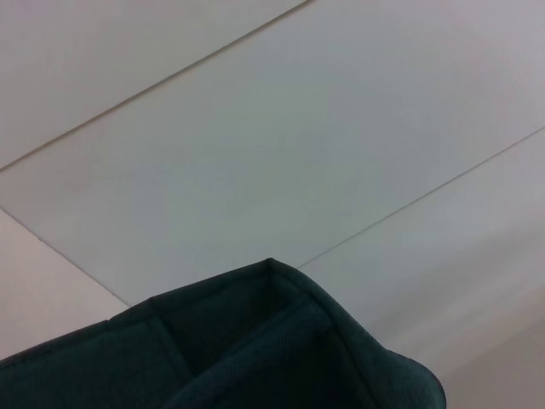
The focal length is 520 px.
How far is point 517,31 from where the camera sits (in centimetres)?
54.0

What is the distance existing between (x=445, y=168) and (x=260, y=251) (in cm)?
26.7

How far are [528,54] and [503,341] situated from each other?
128.2cm

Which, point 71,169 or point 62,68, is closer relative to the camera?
point 62,68

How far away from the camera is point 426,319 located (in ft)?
3.649

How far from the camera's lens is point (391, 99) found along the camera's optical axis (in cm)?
53.3

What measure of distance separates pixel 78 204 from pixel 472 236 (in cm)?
67.1

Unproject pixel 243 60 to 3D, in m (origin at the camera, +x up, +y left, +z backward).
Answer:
(0.119, 0.018, -0.422)

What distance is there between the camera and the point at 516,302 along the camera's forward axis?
1.328m

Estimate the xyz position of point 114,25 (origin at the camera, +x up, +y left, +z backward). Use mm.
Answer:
(124, 104, -358)

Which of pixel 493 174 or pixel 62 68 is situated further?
pixel 493 174

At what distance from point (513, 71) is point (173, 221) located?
412 mm

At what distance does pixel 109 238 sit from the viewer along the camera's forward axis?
20.09 inches

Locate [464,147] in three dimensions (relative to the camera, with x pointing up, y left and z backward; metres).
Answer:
(0.075, -0.251, -0.665)

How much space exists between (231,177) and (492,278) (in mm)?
797

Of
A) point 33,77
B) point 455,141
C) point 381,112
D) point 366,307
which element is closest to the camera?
point 33,77

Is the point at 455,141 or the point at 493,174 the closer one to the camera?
the point at 455,141

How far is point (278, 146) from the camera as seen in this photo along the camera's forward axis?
0.514 meters

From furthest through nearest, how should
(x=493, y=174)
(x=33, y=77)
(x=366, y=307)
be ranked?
(x=366, y=307), (x=493, y=174), (x=33, y=77)

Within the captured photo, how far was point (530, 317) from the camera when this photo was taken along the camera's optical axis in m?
1.531

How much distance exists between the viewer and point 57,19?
13.34 inches

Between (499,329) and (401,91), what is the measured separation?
1.168m

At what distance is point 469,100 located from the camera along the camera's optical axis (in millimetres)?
592
